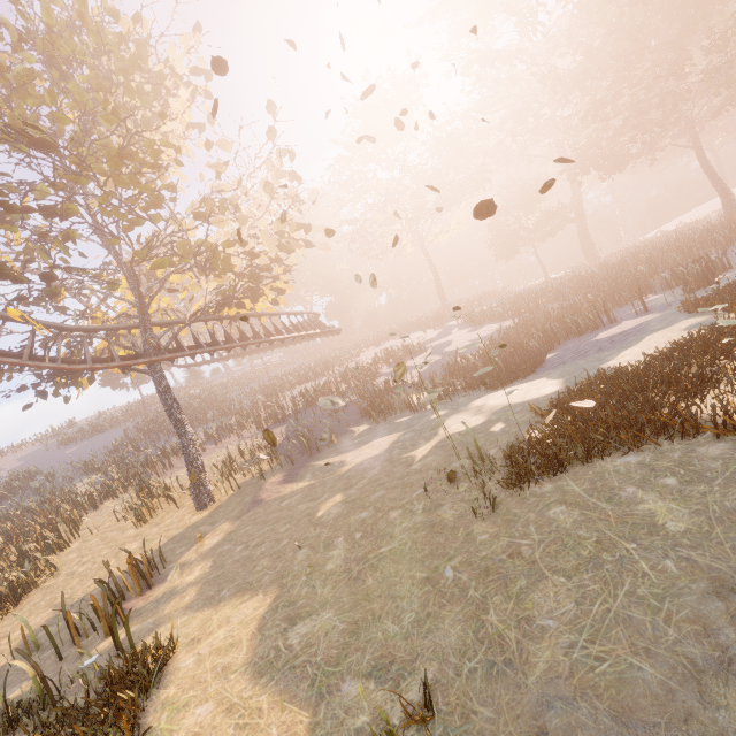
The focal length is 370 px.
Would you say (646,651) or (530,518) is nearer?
(646,651)

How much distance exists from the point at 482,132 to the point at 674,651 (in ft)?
152

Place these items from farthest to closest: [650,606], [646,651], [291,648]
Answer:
[291,648] → [650,606] → [646,651]

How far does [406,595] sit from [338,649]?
104cm

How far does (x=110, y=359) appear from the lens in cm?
1512

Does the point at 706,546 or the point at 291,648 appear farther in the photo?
the point at 291,648

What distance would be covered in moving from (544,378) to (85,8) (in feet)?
63.6

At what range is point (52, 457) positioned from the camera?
41344 millimetres

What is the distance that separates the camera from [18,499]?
2889 cm

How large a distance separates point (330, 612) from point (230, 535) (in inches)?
287

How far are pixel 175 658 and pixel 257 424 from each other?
60.4ft

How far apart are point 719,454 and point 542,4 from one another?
44.0m

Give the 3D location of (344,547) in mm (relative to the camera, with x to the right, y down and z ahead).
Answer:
(-439, 3349, 6848)

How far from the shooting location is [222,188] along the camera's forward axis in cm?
1473

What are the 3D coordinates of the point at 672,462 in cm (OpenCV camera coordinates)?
(405, 126, 489)

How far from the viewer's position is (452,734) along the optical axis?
313cm

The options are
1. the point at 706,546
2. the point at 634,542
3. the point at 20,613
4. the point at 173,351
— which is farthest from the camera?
the point at 173,351

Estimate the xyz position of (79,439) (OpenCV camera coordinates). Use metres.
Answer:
(-36.21, 9.03, 46.25)

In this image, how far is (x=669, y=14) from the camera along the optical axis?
2716cm

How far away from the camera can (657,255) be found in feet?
92.5

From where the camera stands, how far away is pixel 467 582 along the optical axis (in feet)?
15.1

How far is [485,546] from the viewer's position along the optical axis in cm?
506

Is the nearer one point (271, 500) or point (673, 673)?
point (673, 673)
